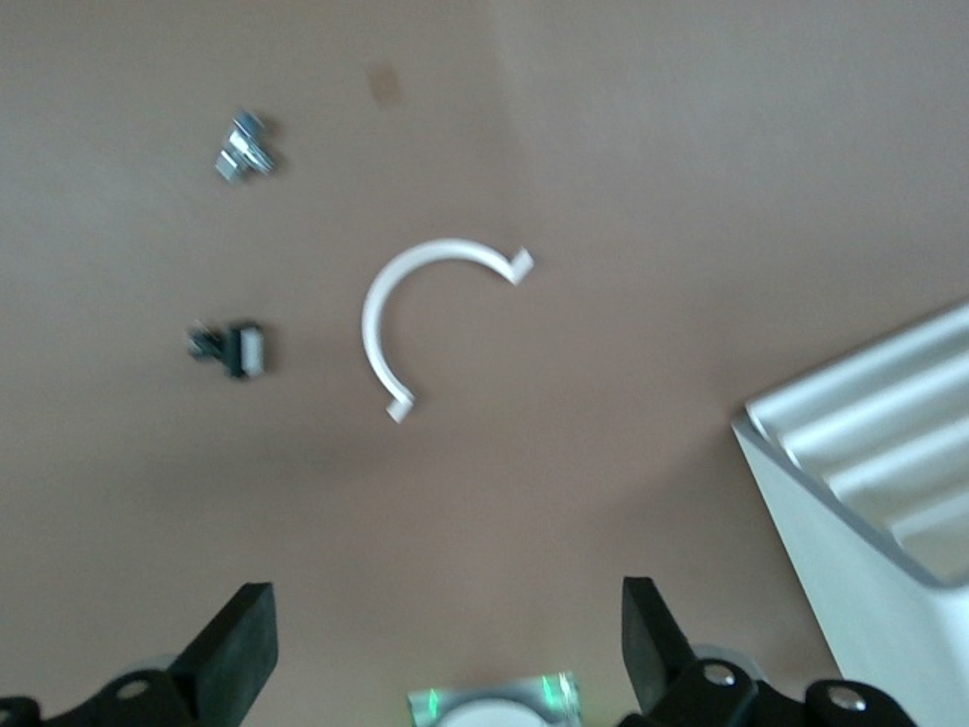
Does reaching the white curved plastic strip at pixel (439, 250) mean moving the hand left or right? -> left
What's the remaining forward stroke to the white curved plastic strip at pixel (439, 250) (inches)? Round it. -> 15 in
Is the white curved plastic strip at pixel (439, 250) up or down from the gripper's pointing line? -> up
